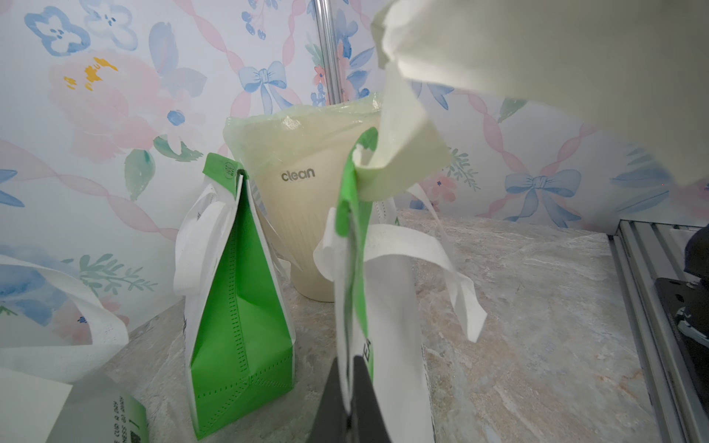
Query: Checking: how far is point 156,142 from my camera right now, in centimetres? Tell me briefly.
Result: Roughly 48.2cm.
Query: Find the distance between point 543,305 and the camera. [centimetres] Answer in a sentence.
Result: That's 38.2cm.
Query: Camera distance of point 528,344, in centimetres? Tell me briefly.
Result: 33.2cm, roughly.
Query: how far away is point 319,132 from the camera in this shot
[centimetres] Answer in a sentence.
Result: Its depth is about 30.7cm.
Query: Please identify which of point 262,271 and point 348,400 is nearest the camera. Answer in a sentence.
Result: The closer one is point 348,400.
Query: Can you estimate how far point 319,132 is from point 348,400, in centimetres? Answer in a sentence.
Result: The distance is about 28.3cm.
